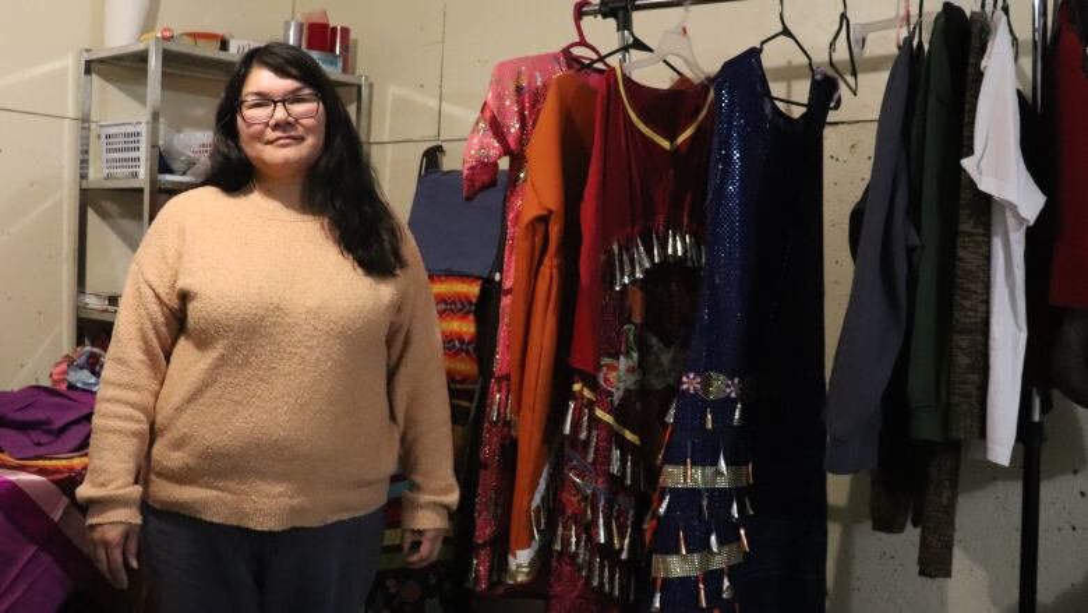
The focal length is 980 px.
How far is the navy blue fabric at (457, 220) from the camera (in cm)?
239.5
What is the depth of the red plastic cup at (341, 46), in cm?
289.1
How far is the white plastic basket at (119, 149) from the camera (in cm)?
251.2
